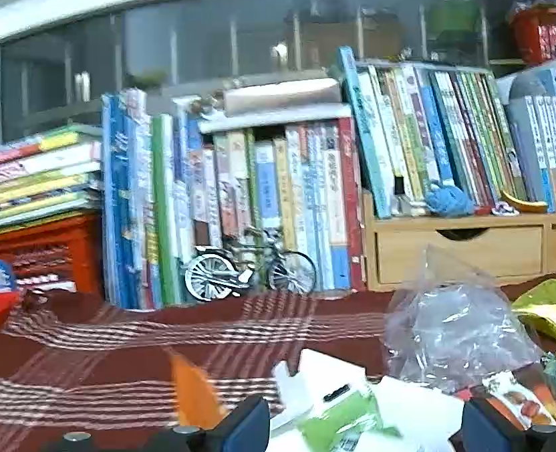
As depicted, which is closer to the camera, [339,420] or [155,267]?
[339,420]

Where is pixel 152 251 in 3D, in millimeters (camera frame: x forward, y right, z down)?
(671, -174, 31)

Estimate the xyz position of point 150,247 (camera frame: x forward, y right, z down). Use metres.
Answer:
(0.669, -0.175, 0.025)

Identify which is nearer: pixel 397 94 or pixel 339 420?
pixel 339 420

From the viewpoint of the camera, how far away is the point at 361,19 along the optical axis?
2.901 ft

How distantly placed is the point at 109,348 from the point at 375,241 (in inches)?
14.07

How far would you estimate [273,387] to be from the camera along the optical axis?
372 millimetres

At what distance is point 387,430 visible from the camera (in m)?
0.226

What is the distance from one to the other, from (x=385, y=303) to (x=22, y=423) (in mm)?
407

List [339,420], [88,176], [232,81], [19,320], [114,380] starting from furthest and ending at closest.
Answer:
[232,81]
[88,176]
[19,320]
[114,380]
[339,420]

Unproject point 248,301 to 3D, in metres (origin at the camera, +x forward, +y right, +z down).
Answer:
(0.612, -0.037, 0.092)

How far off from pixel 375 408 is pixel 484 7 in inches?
33.79

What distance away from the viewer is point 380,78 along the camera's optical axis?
0.676m

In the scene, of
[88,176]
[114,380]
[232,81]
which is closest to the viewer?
[114,380]

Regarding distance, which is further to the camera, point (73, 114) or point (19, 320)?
point (73, 114)

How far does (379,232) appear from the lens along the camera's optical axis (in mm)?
644

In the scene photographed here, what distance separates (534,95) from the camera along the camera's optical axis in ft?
2.010

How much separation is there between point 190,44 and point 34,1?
1.135ft

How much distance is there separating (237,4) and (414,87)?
424mm

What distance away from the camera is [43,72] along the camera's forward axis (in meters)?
0.954

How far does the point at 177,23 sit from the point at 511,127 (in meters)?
0.646

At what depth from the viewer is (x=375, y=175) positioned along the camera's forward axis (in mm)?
674

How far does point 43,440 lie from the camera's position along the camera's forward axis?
314 mm
